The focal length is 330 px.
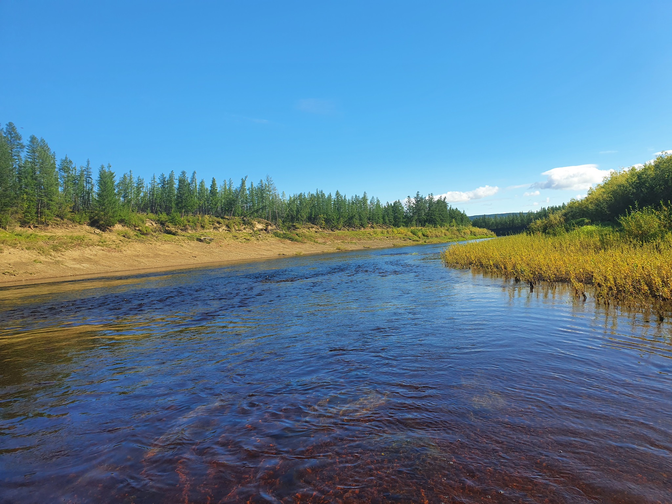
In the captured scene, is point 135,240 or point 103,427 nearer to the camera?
point 103,427

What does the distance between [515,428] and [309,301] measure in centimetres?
1319

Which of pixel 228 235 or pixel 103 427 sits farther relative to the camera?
pixel 228 235

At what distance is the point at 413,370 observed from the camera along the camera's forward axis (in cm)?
718

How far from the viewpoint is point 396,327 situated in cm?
1109

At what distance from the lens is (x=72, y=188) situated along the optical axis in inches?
3118

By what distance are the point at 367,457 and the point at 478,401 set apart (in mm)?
2406

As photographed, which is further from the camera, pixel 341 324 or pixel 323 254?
pixel 323 254

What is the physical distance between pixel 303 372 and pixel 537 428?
4618 millimetres

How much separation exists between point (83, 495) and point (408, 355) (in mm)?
6504

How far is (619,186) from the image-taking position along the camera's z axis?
94.5 ft

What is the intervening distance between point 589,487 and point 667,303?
11721 millimetres

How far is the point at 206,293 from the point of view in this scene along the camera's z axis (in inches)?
847

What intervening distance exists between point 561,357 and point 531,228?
139 feet

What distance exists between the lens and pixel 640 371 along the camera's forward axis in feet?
20.8

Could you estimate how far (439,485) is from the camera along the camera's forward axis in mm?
3689

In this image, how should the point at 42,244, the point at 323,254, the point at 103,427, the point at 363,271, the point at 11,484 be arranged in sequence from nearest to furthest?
the point at 11,484 → the point at 103,427 → the point at 363,271 → the point at 42,244 → the point at 323,254

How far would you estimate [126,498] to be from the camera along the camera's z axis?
12.4 feet

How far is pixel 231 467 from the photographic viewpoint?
13.9 ft

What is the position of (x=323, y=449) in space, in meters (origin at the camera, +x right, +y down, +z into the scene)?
(-0.17, 2.73, 4.53)

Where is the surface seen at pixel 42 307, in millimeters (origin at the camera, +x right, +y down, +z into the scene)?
(-16230, 3097, 18062)

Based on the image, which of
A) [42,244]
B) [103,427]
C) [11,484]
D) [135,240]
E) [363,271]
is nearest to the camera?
[11,484]

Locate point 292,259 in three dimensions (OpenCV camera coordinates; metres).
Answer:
(-7.81, 1.26, 58.19)
